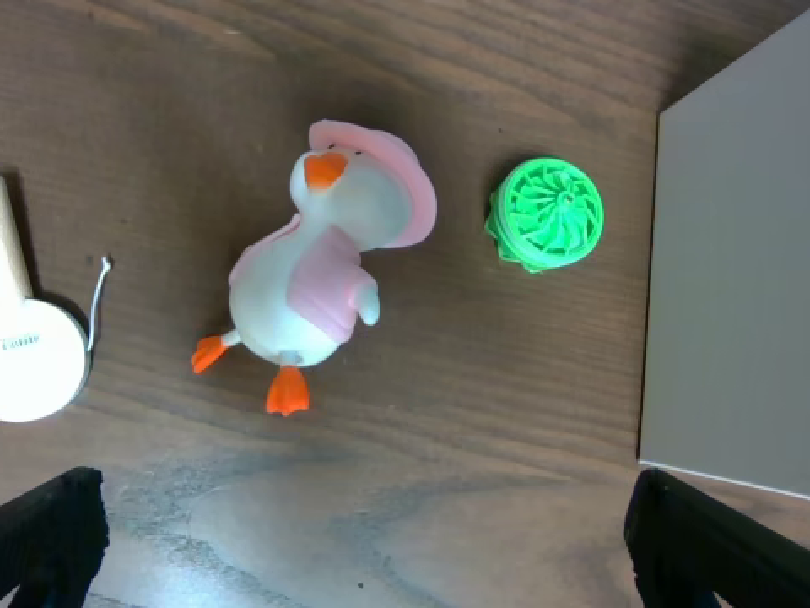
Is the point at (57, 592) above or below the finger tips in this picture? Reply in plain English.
The point at (57, 592) appears below the finger tips in the picture.

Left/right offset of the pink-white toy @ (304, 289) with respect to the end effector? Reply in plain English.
In the left-right direction, the pink-white toy @ (304, 289) is displaced from the claw by 2.0 centimeters left.

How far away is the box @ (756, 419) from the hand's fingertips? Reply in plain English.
The box @ (756, 419) sits 18.5 centimeters from the gripper's fingertips.

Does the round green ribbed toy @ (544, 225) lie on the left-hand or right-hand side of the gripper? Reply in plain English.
In the photo, the round green ribbed toy @ (544, 225) is found to the right of the gripper.

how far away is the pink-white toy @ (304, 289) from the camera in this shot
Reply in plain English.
The pink-white toy @ (304, 289) appears at a camera distance of 20.6 centimeters.

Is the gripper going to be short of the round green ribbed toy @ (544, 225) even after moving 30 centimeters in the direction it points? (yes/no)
No

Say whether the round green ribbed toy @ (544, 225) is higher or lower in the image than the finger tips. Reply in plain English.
The round green ribbed toy @ (544, 225) is higher in the image.

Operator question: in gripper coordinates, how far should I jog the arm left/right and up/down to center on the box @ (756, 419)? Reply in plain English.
The in-plane displacement from the gripper axis to the box @ (756, 419) amounts to 15.0 centimeters right and 5.6 centimeters down.

